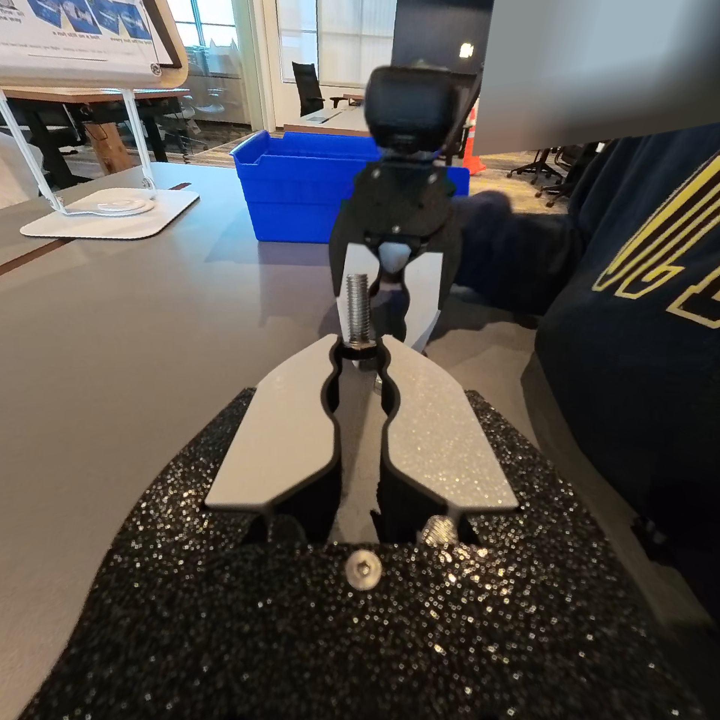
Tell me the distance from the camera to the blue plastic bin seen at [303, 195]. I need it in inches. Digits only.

14.7

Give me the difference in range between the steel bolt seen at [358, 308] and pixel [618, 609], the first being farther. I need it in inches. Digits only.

3.2

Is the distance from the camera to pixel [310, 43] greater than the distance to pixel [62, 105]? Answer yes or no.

yes

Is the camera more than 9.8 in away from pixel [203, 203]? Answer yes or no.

yes

